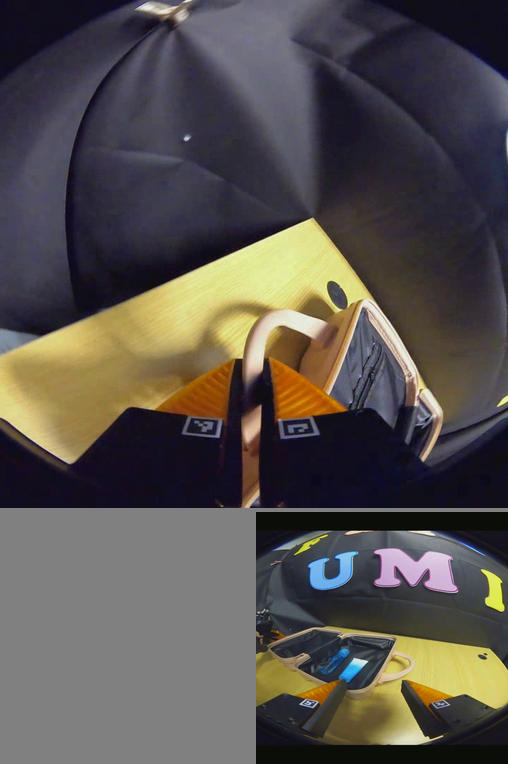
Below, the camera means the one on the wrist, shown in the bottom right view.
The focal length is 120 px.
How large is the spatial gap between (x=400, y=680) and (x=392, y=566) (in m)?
0.499

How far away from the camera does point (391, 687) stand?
0.277 meters

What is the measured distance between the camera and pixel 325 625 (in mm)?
672

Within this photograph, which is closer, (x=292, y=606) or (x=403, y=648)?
(x=403, y=648)

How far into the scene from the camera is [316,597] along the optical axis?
0.542 metres

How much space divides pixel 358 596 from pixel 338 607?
15.2 cm

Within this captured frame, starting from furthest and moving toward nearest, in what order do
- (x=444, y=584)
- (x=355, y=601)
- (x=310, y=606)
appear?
(x=310, y=606)
(x=355, y=601)
(x=444, y=584)

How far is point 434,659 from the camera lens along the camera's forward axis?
0.407 meters

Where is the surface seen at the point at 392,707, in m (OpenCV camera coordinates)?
(0.029, 0.187, 0.218)

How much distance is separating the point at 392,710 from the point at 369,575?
0.565m

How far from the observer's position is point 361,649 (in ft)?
1.482

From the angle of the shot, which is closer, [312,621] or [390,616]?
[390,616]

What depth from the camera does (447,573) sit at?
339mm

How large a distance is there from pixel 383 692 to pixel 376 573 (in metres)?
0.513

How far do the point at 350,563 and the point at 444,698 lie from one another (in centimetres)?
60.0

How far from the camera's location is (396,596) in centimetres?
46.4

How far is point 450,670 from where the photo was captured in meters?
0.338

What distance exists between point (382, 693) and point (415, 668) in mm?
156

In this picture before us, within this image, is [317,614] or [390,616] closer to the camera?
[390,616]

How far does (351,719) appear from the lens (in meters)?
0.179

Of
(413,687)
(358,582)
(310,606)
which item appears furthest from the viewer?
(310,606)

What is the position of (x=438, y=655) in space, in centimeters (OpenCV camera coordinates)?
(24.6, 8.4, 43.2)

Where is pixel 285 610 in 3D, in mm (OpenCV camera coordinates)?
(-668, -231, 531)
